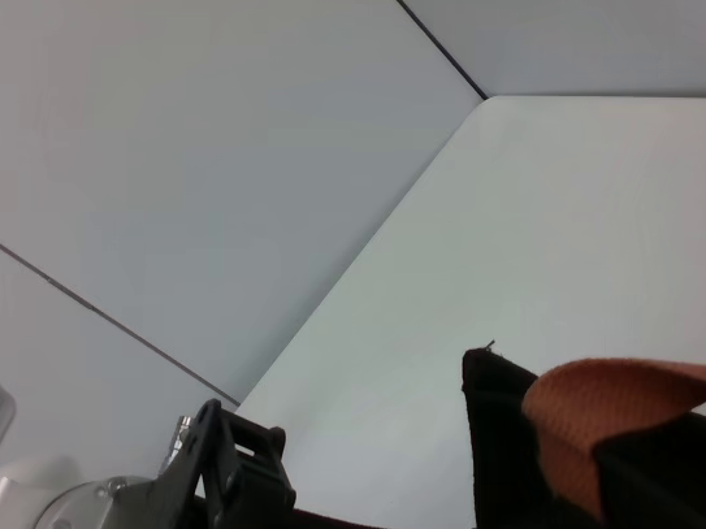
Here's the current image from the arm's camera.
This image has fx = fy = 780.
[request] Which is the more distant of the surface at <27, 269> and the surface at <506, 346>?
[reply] the surface at <27, 269>
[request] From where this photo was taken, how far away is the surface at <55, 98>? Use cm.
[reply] 67.4 cm
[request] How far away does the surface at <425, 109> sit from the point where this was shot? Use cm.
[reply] 81.4 cm
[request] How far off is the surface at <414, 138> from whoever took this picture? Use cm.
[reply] 81.7 cm
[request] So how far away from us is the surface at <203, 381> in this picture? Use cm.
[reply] 78.5 cm
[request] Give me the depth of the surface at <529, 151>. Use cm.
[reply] 68.1 cm
